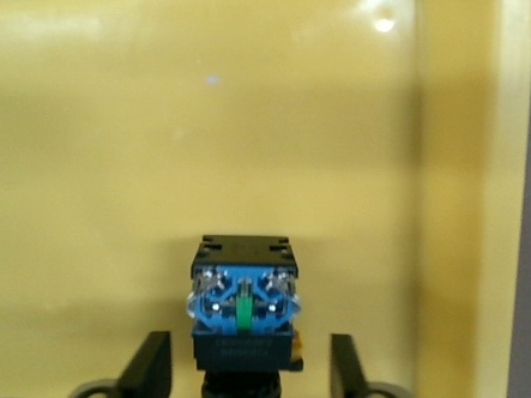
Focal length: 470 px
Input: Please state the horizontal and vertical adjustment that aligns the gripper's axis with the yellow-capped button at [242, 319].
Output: 0.3 cm left, 1.8 cm up
